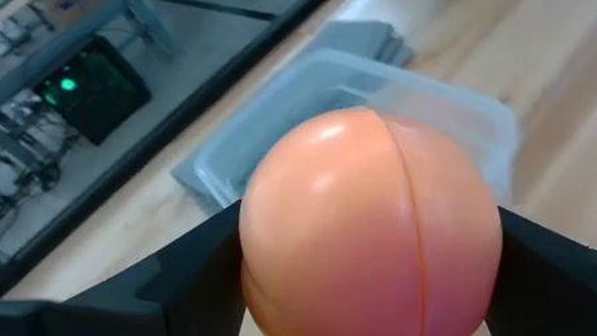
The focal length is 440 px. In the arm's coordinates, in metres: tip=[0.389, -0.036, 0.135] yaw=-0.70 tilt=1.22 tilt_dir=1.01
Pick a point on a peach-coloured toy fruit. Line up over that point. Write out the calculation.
Peach-coloured toy fruit: pixel (370, 225)
Going straight down, the gripper lands at: (354, 216)
Offset right in the image ~ 0.010 m
Offset up in the image ~ -0.024 m
Image right, in the arm's axes = (cos(yaw), sin(yaw)) = (cos(-0.70), sin(-0.70)) = (0.765, -0.644)
Image up, in the arm's axes = (-sin(yaw), cos(yaw)) = (0.644, 0.765)
Move = offset right * image right + offset up * image up = 0.010 * (0.765, -0.644) + (-0.024) * (0.644, 0.765) = (-0.008, -0.025) m
Goal = tip + move = (0.389, -0.036) + (-0.008, -0.025) = (0.381, -0.061) m
Distance to move = sqrt((-0.008)**2 + (-0.025)**2) = 0.026 m
Already lined up (within 0.02 m)? 0.026 >= 0.02, so no
